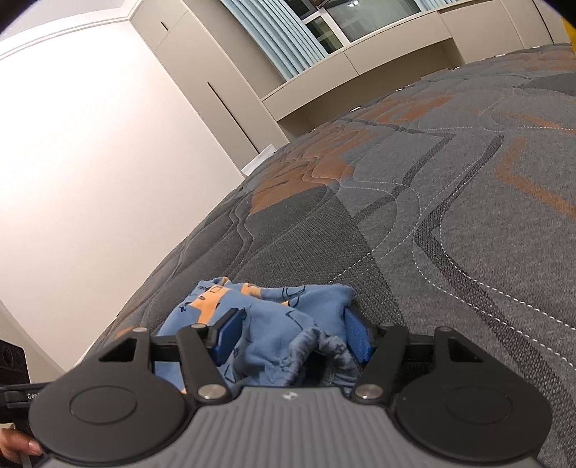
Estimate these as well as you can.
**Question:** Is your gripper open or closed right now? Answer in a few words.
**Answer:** Open, with a gap between the fingers.

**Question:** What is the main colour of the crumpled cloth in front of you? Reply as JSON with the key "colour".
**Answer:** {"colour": "blue"}

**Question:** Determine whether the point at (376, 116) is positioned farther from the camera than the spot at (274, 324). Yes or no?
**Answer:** Yes

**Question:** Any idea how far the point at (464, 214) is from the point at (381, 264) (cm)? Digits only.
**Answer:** 8.3

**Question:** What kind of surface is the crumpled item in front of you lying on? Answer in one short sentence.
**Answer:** It is lying on a dark grey fabric surface with stitched lines and some brownish-orange patches.

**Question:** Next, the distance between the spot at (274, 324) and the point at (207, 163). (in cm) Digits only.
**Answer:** 206.6

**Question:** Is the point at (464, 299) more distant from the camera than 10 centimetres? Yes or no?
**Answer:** Yes

